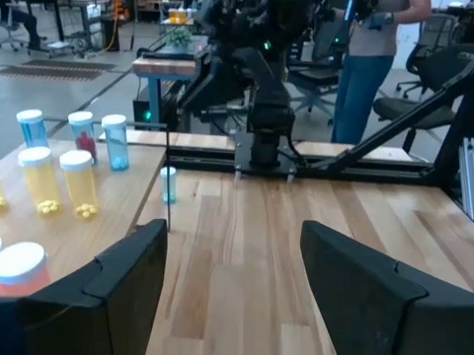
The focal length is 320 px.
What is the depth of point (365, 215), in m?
0.562
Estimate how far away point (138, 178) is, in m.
0.365
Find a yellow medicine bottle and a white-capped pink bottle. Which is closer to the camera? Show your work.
Yellow medicine bottle: at (35, 157), depth ≈ 27.9 cm
White-capped pink bottle: at (19, 262), depth ≈ 17.4 cm
Depths: 17.4 < 27.9
Closer to the camera: white-capped pink bottle
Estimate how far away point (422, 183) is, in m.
0.649
